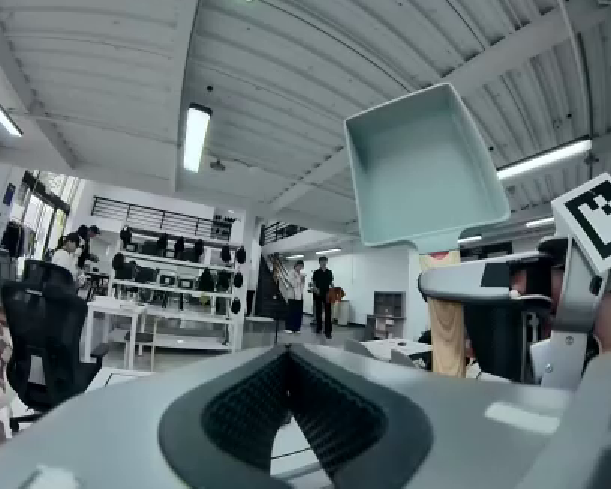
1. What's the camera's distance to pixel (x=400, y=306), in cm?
506 cm
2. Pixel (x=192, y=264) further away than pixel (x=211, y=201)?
no
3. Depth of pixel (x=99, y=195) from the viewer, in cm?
576 cm
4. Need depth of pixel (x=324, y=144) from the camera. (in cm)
256 cm
